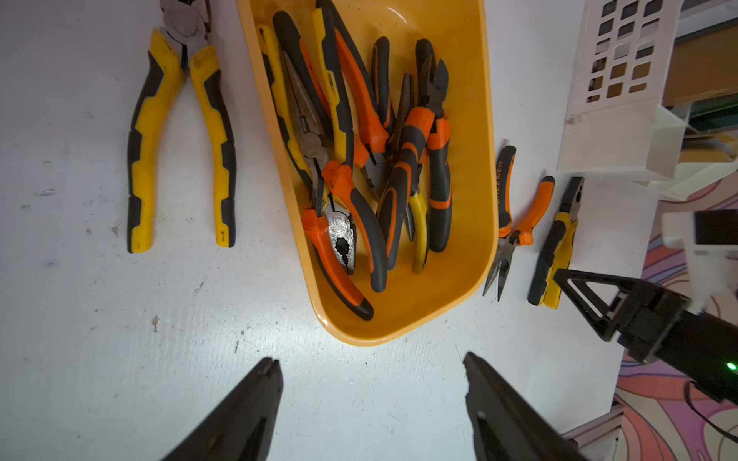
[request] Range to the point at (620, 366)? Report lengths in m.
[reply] 0.533
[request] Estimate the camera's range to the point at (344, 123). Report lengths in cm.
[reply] 17.7
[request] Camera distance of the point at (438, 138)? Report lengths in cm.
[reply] 21.2
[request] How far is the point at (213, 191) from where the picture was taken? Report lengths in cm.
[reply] 18.2
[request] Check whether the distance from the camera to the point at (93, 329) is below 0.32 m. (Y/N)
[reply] Y
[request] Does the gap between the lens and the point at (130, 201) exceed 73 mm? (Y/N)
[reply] Y
